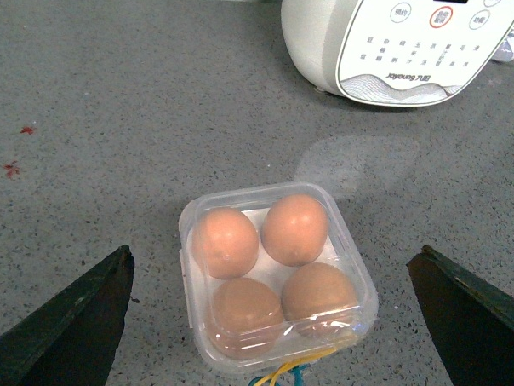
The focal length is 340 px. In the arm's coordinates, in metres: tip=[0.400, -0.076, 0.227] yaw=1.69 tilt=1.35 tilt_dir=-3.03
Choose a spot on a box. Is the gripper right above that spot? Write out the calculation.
Box: pixel (346, 324)
Spot straight below the gripper: (243, 375)
Gap right in the picture: about 0.052 m
Gap up in the picture: about 0.019 m
Picture right, in the arm's axes = (cos(yaw), sin(yaw)) = (cos(1.69), sin(1.69)) = (-0.119, 0.993)
Picture up, in the arm's axes = (-sin(yaw), cos(yaw)) = (-0.993, -0.119)
Move = gap right * picture right + gap up * picture up = 0.052 * (-0.119, 0.993) + 0.019 * (-0.993, -0.119) = (-0.025, 0.049) m
Target = tip + move = (0.400, -0.076) + (-0.025, 0.049) = (0.375, -0.027) m
Length of the move = sqrt((-0.025)^2 + 0.049^2) = 0.055 m
Lined up (within 0.02 m)? 0.055 >= 0.02, so no
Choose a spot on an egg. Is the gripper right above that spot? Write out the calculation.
Egg: pixel (295, 226)
Spot straight below the gripper: (243, 375)
Gap right in the picture: about 0.030 m
Gap up in the picture: about 0.075 m
Picture right, in the arm's axes = (cos(yaw), sin(yaw)) = (cos(1.69), sin(1.69)) = (-0.119, 0.993)
Picture up, in the arm's axes = (-sin(yaw), cos(yaw)) = (-0.993, -0.119)
Move = gap right * picture right + gap up * picture up = 0.030 * (-0.119, 0.993) + 0.075 * (-0.993, -0.119) = (-0.078, 0.021) m
Target = tip + move = (0.400, -0.076) + (-0.078, 0.021) = (0.322, -0.055) m
Length of the move = sqrt((-0.078)^2 + 0.021^2) = 0.081 m
Lined up (within 0.02 m)? 0.081 >= 0.02, so no
